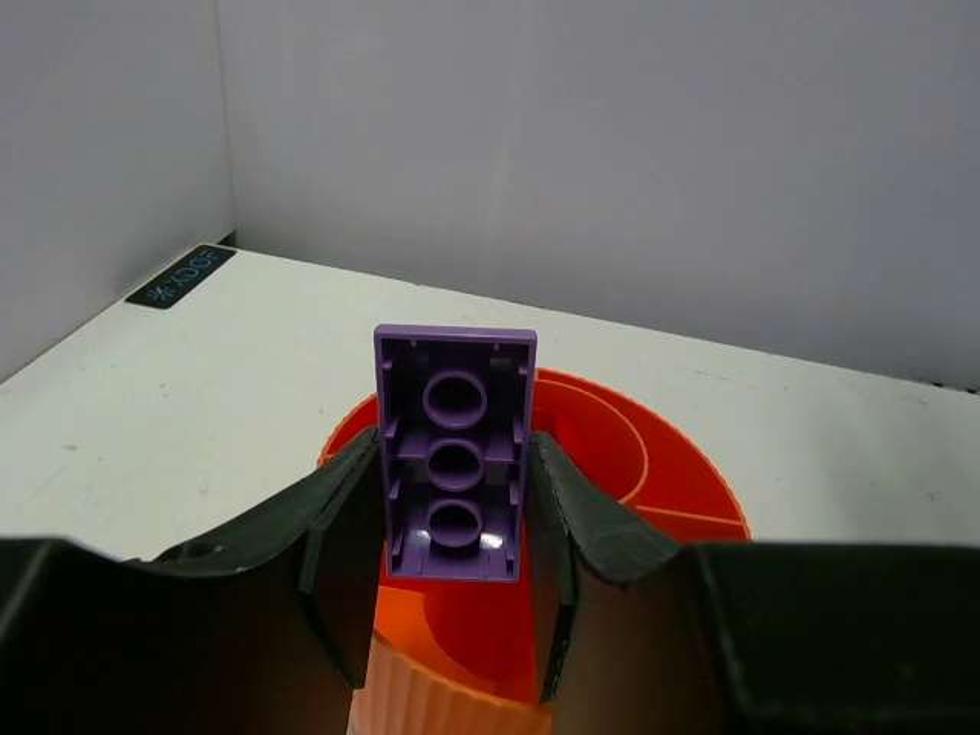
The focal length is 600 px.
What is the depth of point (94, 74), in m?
0.37
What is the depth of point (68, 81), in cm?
34.9
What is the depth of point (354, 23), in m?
0.46
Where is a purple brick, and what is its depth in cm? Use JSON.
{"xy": [457, 398], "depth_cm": 12.7}
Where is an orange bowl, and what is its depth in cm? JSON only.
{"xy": [674, 478], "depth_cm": 24.3}
